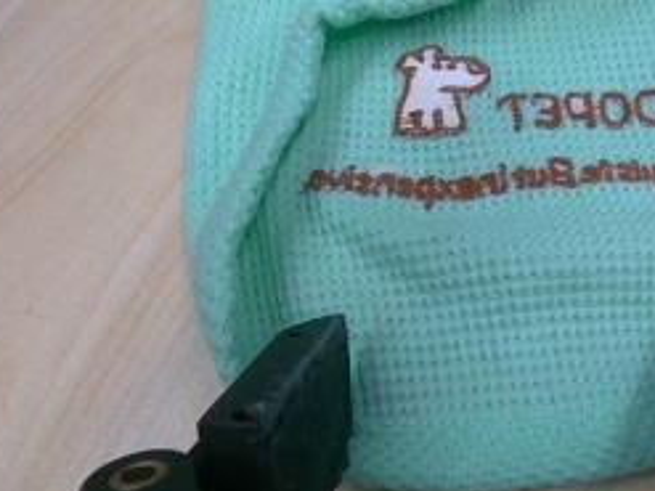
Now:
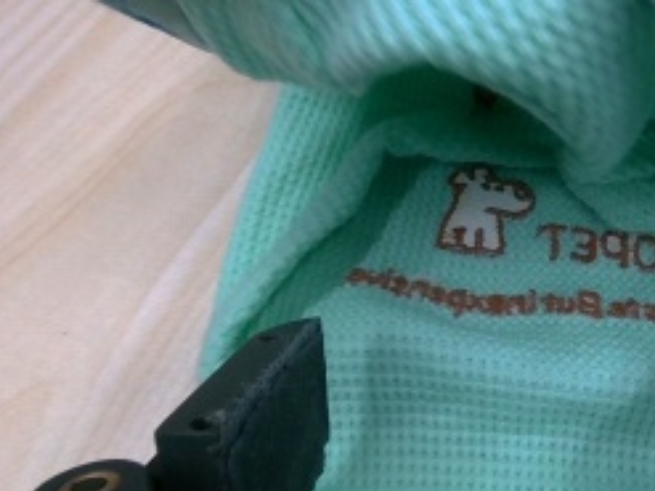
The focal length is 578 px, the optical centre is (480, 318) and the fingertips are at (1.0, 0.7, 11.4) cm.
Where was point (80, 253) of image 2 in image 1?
[44, 224]
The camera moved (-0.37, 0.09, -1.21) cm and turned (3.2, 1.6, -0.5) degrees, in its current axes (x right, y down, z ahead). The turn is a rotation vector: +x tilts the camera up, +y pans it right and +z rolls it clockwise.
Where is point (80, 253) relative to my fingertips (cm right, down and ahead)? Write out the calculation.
In image 1: (44, 224)
Lens distortion: small
Without the rotation = (44, 224) rotated by (-3.2, -1.6, 0.5) degrees = (22, 251)
Shift in x = 22 − 80 = -58 px
Pixels from centre = 22 − 480 = -458 px
Depth = (focal length × move right − pixels from centre × move ahead) ÷ shift = (578 × (-0.37) − (-458) × (-1.21)) ÷ (-58) = (-213.86 − 554.18) ÷ (-58) = -768.04 ÷ (-58) = 13.2 cm
Right of the camera = (x − centre x) × depth ÷ focal length = (80 − 480) × 13.2 ÷ 578 = -9.1 cm
Down from the camera = (y − centre y) × depth ÷ focal length = (253 − 318) × 13.2 ÷ 578 = -1.5 cm
From the fingertips = (right, down, depth) − fingertips = (-9.1, -1.5, 13.2) − (1.0, 0.7, 11.4) = (-10.1, -2.2, 1.8) cm
Between the fingers? no
